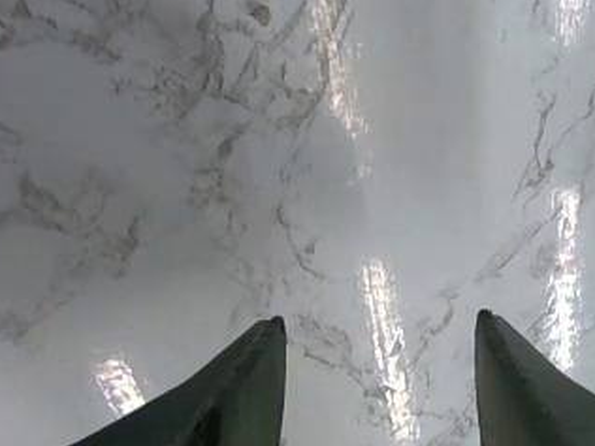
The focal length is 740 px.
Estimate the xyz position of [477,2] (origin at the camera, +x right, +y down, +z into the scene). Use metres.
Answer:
(0.038, -0.046, 0.151)

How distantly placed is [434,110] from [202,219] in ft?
0.182

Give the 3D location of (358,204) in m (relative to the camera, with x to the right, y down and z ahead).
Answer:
(0.014, -0.004, 0.169)

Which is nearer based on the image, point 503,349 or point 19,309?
point 503,349

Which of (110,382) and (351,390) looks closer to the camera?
(110,382)

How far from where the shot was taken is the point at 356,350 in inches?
7.62

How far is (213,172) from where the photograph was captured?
0.154 meters

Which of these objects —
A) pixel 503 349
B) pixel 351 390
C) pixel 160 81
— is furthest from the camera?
pixel 351 390

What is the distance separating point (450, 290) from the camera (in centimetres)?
19.3

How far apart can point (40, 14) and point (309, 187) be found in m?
0.063

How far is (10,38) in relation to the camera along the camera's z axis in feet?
0.427

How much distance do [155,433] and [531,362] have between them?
0.194ft

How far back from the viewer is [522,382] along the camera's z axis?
0.104m

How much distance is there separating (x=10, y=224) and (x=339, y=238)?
2.72 inches

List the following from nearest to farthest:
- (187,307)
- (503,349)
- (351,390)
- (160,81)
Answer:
(503,349)
(160,81)
(187,307)
(351,390)

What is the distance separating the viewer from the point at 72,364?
0.552 feet

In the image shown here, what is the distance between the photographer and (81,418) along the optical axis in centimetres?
17.7

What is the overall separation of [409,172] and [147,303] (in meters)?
0.065

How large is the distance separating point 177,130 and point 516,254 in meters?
0.098

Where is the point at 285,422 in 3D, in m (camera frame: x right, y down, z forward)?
(-0.003, 0.054, 0.199)

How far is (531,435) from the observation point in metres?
0.090

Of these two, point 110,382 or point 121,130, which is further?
point 110,382

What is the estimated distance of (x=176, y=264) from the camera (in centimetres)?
16.3
